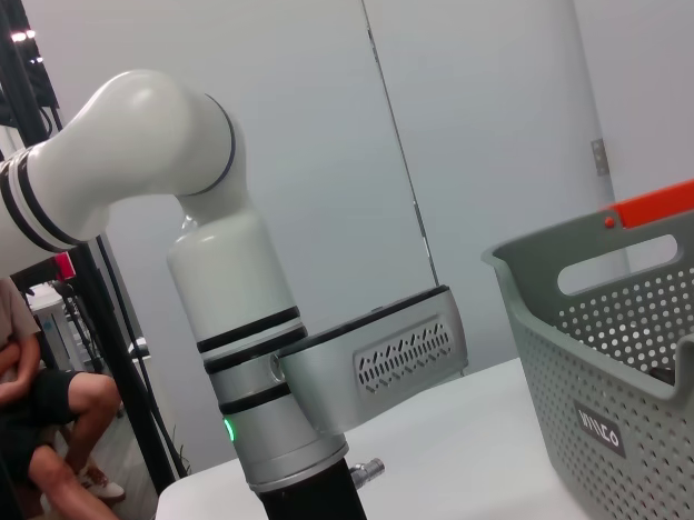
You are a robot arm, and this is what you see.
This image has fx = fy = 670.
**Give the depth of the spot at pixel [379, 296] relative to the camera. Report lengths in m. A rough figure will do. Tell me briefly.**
The spot at pixel [379, 296] lies at roughly 0.88 meters from the camera.

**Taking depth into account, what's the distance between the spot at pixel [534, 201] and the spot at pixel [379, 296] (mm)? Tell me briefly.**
Going straight from the spot at pixel [534, 201] to the spot at pixel [379, 296] covers 234 millimeters.

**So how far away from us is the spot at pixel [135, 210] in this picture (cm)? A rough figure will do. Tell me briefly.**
The distance from the camera to the spot at pixel [135, 210] is 85 centimeters.

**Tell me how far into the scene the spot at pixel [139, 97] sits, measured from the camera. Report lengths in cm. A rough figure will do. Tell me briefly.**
The distance from the camera to the spot at pixel [139, 97] is 36 centimeters.

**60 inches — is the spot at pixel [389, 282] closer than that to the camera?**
yes

